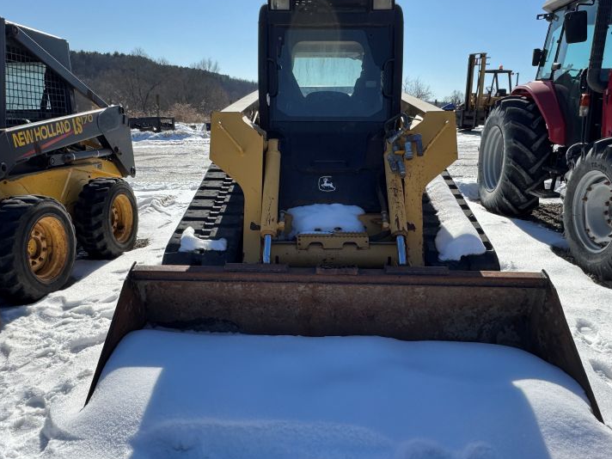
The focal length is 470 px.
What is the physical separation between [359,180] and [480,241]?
3.66 feet

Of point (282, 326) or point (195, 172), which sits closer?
point (282, 326)

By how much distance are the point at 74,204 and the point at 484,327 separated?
4.18 meters

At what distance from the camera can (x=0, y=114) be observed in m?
3.98

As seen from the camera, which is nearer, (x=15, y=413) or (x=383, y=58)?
(x=15, y=413)

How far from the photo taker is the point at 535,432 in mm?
1992

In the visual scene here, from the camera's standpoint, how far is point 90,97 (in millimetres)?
5257

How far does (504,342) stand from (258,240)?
1.80 meters

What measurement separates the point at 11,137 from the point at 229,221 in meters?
1.90

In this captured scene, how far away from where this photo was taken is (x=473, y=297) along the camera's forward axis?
9.04 ft

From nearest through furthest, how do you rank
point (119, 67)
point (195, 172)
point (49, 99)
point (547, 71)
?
point (49, 99) → point (547, 71) → point (195, 172) → point (119, 67)

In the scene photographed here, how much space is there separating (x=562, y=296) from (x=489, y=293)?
151cm

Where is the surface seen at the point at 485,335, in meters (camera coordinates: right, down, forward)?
(1.07, 0.63, 2.79)

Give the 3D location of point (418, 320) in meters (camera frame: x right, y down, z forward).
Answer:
(0.67, 0.54, 2.79)

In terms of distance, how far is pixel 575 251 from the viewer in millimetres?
4486

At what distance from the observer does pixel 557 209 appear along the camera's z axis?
273 inches

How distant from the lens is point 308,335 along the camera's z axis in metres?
2.86

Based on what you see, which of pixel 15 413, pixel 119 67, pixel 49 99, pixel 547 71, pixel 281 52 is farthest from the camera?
pixel 119 67

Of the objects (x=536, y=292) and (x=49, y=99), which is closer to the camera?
(x=536, y=292)

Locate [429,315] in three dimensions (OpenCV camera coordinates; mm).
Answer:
(735, 509, 2781)

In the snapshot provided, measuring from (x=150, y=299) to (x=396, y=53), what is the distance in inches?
113

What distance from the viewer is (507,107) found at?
6.21m

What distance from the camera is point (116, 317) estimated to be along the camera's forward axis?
2.59 m
